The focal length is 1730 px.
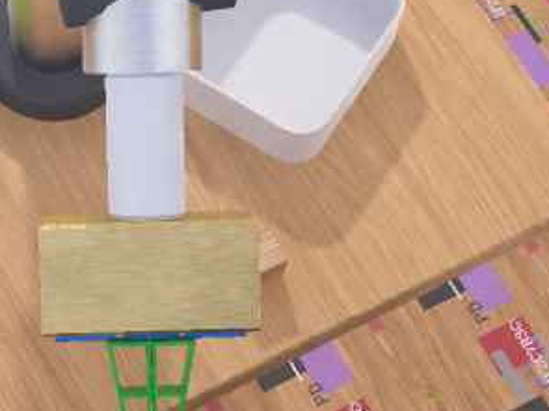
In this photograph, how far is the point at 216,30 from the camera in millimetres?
1291

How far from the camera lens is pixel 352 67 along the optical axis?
4.234 feet

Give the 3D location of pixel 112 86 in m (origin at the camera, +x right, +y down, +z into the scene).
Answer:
(-0.085, -0.063, 0.907)

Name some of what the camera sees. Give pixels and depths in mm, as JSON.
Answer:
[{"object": "tray", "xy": [293, 39], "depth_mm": 1295}]

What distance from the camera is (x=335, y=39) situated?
1.299 m

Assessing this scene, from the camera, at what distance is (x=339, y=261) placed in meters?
1.229

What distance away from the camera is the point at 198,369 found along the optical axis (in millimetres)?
1184

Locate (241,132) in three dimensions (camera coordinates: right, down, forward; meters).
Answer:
(-0.024, -0.053, 1.253)

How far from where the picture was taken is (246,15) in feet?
4.263

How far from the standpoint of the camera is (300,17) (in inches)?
51.33

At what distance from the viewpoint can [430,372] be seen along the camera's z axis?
2.067m
